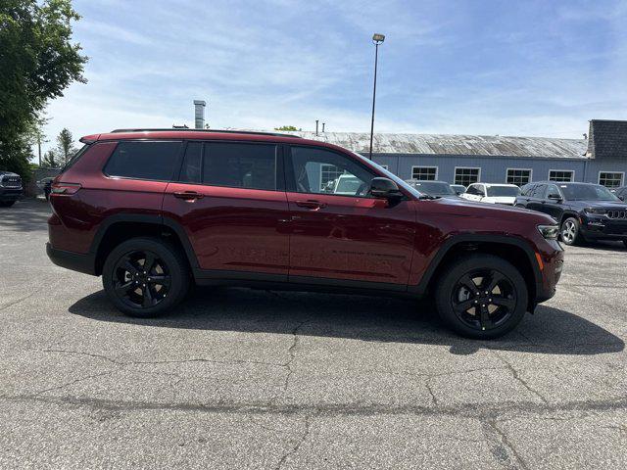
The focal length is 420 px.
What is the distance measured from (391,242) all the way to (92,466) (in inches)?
109

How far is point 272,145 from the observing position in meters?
4.18

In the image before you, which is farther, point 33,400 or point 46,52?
point 46,52

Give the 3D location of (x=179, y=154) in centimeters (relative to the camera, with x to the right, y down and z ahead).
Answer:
(-135, -81, 424)

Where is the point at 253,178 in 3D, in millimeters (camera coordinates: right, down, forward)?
(-591, -553, 4133)

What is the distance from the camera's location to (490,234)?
382 centimetres

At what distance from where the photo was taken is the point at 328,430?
7.91ft

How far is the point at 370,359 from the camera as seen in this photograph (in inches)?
133

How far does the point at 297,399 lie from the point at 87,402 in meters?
1.31

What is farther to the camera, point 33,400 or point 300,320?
point 300,320

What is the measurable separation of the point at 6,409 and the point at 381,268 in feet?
9.64

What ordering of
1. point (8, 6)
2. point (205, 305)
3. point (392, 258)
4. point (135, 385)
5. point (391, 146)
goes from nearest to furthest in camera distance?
1. point (135, 385)
2. point (392, 258)
3. point (205, 305)
4. point (8, 6)
5. point (391, 146)

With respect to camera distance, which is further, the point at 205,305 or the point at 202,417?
the point at 205,305

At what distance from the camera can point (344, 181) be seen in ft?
13.3

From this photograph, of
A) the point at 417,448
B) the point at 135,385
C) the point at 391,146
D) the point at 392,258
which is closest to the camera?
the point at 417,448

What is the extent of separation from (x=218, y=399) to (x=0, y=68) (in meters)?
22.1

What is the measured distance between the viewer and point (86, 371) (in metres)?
3.04

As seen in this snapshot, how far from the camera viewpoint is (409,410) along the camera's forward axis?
104 inches

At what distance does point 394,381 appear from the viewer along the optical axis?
119 inches

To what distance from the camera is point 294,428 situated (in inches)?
95.3

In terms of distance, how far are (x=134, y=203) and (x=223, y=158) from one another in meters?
0.97

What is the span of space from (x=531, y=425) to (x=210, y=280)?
294 cm

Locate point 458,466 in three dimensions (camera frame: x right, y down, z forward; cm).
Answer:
(74, 118, 214)
